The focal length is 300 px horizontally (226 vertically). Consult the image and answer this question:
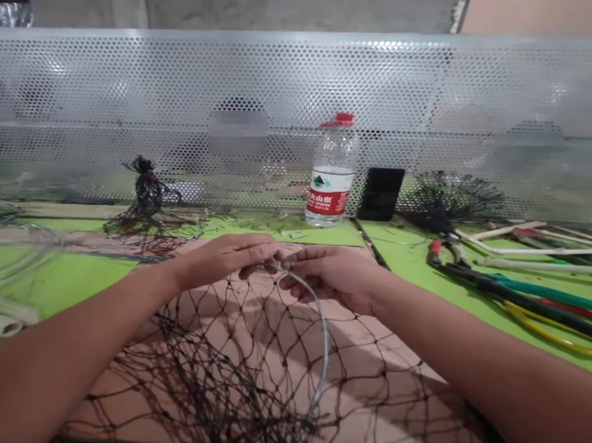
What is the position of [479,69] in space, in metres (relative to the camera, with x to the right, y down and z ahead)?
(0.839, -0.936, 1.436)

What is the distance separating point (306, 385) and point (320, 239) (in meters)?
0.391

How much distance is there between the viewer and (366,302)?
319mm

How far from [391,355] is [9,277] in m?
0.542

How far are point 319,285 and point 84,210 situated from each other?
0.625m

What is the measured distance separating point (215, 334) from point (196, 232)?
333 millimetres

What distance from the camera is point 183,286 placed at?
12.21 inches

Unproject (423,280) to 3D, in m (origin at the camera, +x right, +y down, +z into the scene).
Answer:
(0.202, 0.125, 0.516)

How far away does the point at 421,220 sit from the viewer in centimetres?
71.3

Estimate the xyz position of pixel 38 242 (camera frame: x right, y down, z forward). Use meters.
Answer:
(-0.514, 0.055, 0.544)

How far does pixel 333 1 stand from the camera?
1.794 m

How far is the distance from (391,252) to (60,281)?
1.862 ft

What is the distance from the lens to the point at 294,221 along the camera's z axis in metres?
0.745

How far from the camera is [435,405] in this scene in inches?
11.53

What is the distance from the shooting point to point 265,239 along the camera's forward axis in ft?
1.148

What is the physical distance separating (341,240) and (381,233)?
0.101 m

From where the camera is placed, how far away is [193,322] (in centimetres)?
35.4

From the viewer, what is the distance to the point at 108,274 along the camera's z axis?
0.453m
